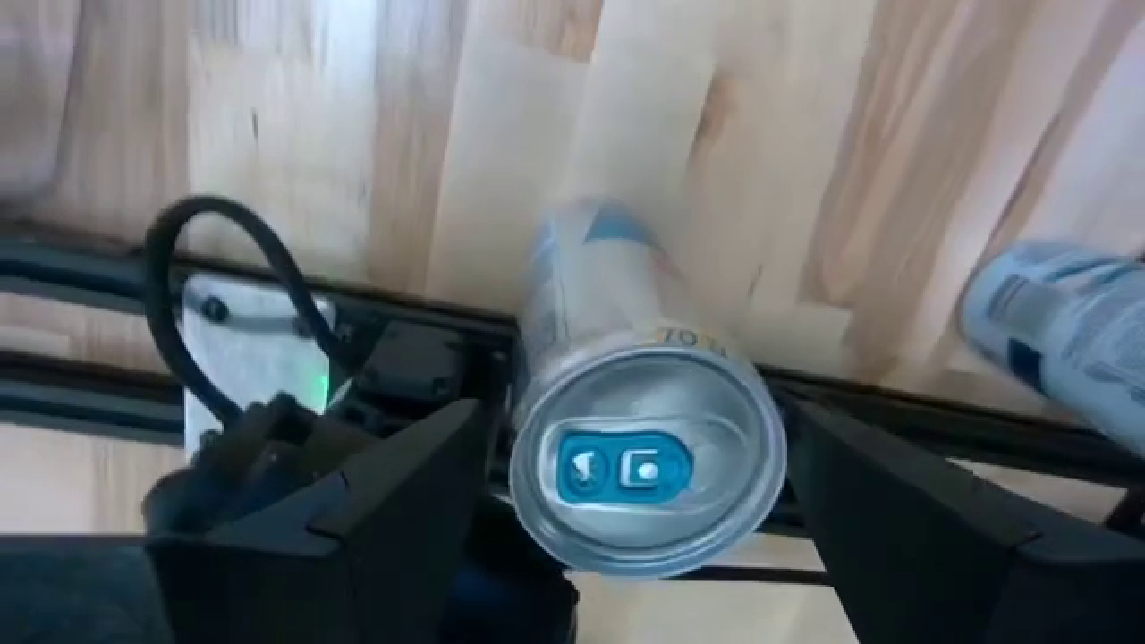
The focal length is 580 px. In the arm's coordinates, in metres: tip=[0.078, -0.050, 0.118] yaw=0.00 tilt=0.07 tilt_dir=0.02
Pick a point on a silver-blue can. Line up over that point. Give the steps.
Silver-blue can: at (639, 421)
Where the gripper would land: (629, 420)
Error right in the picture ≈ 0.002 m
Error up in the picture ≈ 0.000 m
Picture right, in the arm's axes = (cos(yaw), sin(yaw)) = (cos(0.00), sin(0.00)) = (1.000, 0.000)
Picture up, in the arm's axes = (-sin(yaw), cos(yaw)) = (0.000, 1.000)
Move = error right · picture right + error up · picture up = 0.002 · (1.000, 0.000) + 0.000 · (0.000, 1.000) = (0.002, 0.000) m
New position = tip + move = (0.078, -0.050) + (0.002, 0.000) = (0.080, -0.050) m
Distance to move = √(0.002² + 0.000²) = 0.002 m
Lined up before the move (within 0.02 m)? 0.002 < 0.02, so yes
